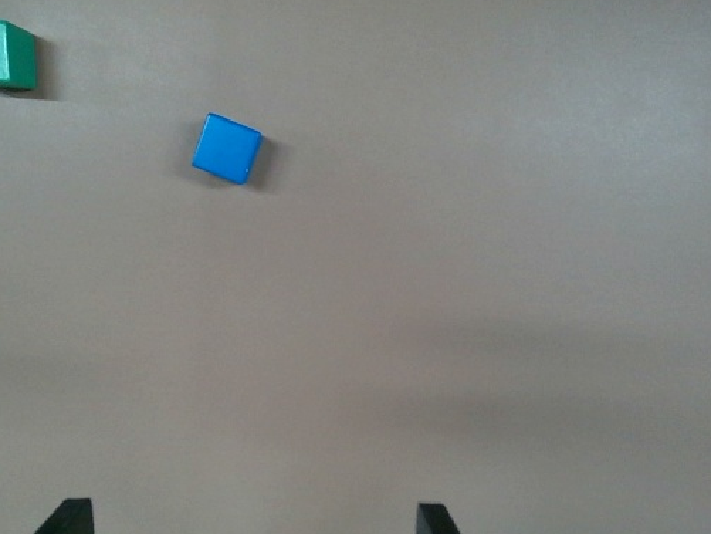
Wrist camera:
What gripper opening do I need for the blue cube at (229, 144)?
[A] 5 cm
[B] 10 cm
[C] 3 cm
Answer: [A]
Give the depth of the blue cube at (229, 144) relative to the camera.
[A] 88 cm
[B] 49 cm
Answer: [B]
